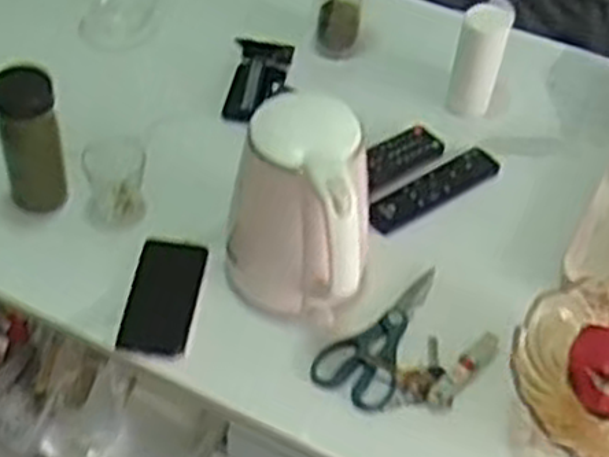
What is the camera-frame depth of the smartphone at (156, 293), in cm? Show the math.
Opposite edges: (176, 242), (147, 357)
Actual span across the line of sight ≈ 12.8 cm
Span in the image = sqrt((176 - 147)^2 + (357 - 242)^2) = 119 px
Focal length ≈ 1010 px
Depth = focal length * actual span / span in the image = 1010 * 12.8 / 119 = 108.6 cm
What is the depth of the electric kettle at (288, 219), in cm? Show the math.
Opposite edges: (297, 91), (297, 319)
Actual span across the line of sight ≈ 22.7 cm
Span in the image = 319 - 91 = 228 px
Depth = focal length * actual span / span in the image = 1010 * 22.7 / 228 = 100.6 cm
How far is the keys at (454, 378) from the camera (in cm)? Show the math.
Opposite edges: (394, 403), (495, 336)
Actual span across the line of sight ≈ 12.3 cm
Span in the image = sqrt((495 - 394)^2 + (403 - 336)^2) = 121 px
Depth = focal length * actual span / span in the image = 1010 * 12.3 / 121 = 102.7 cm
